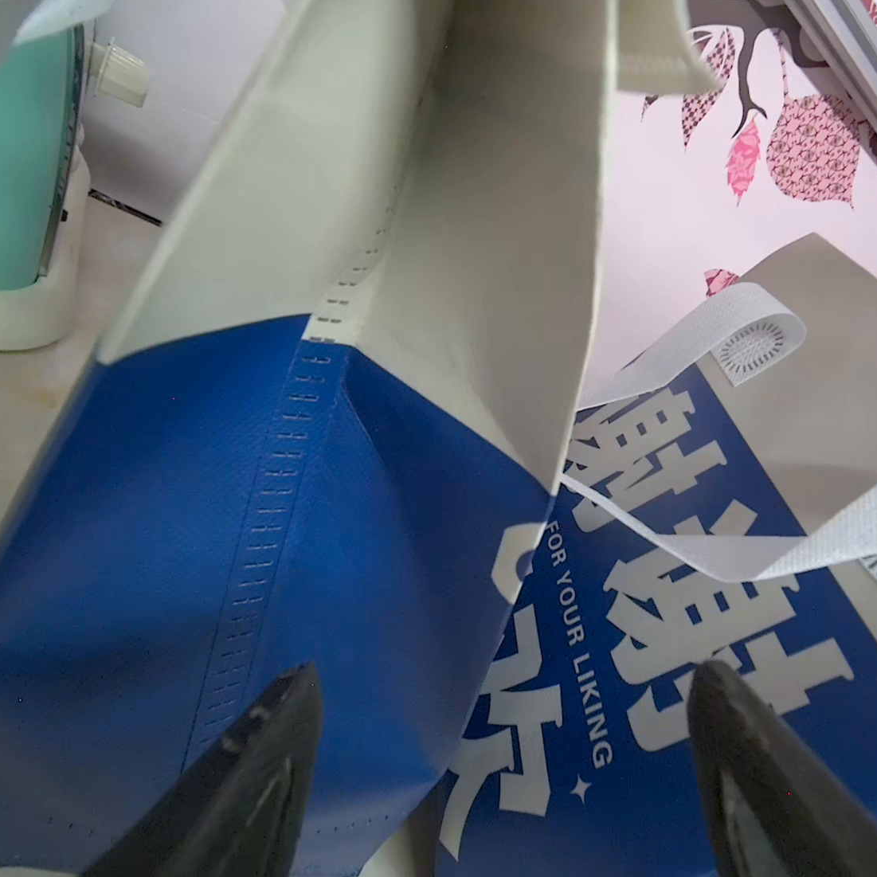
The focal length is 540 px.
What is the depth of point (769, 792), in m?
0.070
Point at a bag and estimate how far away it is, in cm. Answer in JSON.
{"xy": [283, 500], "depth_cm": 11.1}
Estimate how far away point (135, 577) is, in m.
0.095
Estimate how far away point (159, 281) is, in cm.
6.9
